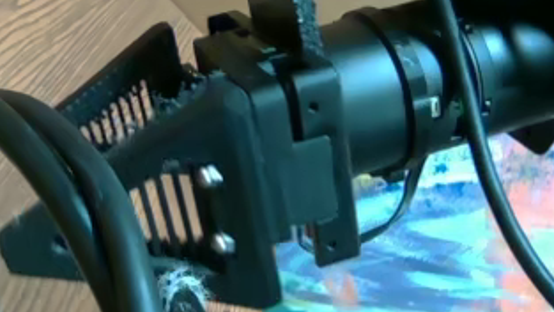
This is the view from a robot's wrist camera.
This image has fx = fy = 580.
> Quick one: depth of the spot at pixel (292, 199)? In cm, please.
16.5 cm.
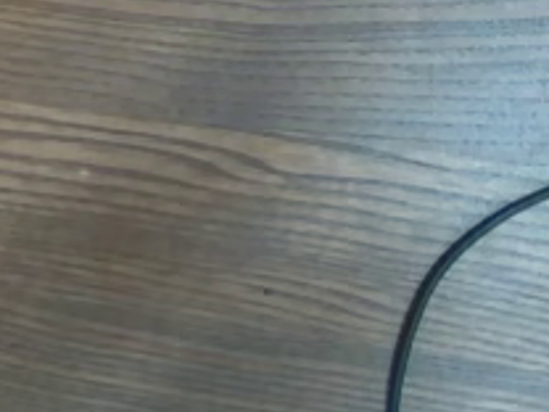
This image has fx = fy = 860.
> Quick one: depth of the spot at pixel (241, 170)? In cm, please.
32.1 cm.
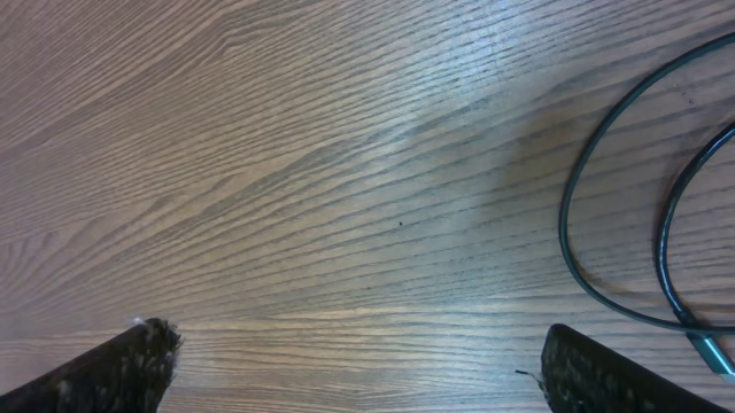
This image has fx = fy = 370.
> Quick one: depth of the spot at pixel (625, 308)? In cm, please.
20.8 cm.
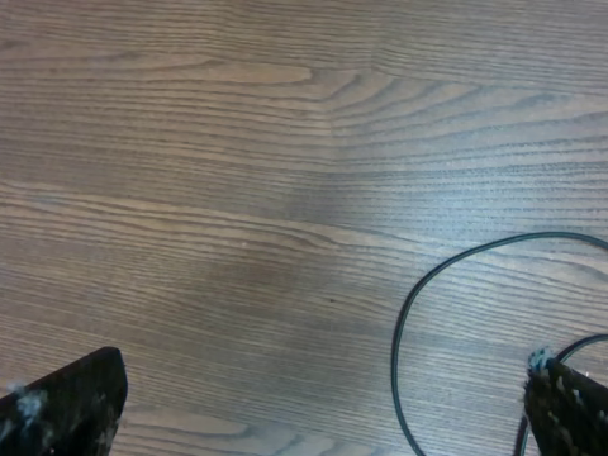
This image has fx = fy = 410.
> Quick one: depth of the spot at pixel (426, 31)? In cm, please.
31.6 cm.
